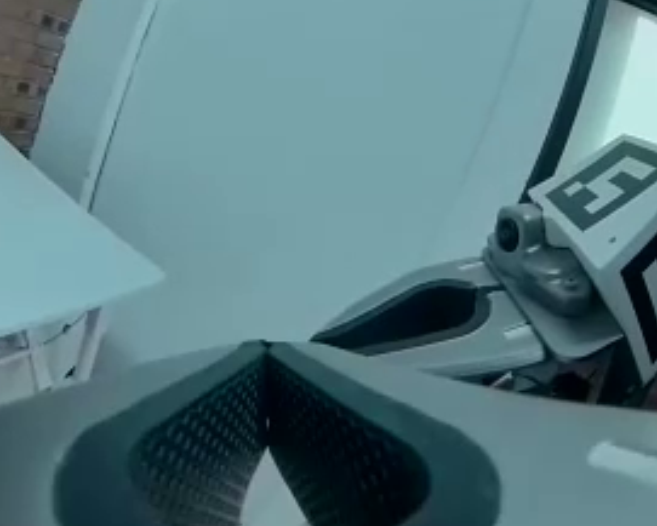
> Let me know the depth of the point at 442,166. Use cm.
approx. 66.6 cm
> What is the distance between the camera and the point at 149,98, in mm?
approx. 826 mm
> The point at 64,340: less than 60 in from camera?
yes
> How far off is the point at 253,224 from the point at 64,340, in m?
approx. 0.478 m
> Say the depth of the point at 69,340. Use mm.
approx. 658 mm
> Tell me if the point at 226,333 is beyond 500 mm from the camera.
yes
